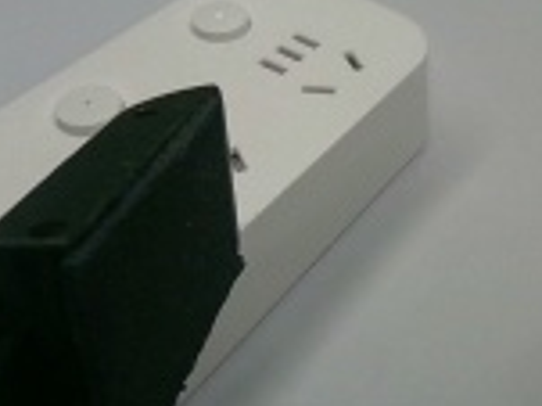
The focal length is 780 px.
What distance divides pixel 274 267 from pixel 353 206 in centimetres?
3.0

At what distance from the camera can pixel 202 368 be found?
0.17m

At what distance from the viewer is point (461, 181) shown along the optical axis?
204 millimetres

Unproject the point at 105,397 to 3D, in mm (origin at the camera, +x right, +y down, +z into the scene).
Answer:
(-15, 18, 81)

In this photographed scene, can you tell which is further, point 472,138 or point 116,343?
point 472,138

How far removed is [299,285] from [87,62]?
0.242ft

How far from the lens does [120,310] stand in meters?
0.08

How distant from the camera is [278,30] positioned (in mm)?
202

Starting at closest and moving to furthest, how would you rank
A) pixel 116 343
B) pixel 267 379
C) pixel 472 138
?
pixel 116 343 → pixel 267 379 → pixel 472 138

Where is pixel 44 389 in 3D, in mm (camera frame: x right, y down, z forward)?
(-21, 18, 82)

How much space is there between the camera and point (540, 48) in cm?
24.1

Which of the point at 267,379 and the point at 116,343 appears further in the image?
the point at 267,379

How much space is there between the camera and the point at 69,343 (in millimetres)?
79

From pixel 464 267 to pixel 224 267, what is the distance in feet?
0.31

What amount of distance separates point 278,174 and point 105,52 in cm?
6.2

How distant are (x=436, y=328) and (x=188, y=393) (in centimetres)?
5.4

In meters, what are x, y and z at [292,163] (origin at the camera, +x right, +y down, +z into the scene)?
(0.005, -0.008, 0.170)

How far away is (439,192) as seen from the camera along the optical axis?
0.20 m

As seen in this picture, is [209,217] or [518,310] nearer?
[209,217]

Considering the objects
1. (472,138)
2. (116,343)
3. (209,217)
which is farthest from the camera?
(472,138)

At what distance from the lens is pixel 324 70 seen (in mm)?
190

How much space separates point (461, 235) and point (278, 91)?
57mm

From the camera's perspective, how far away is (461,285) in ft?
0.59
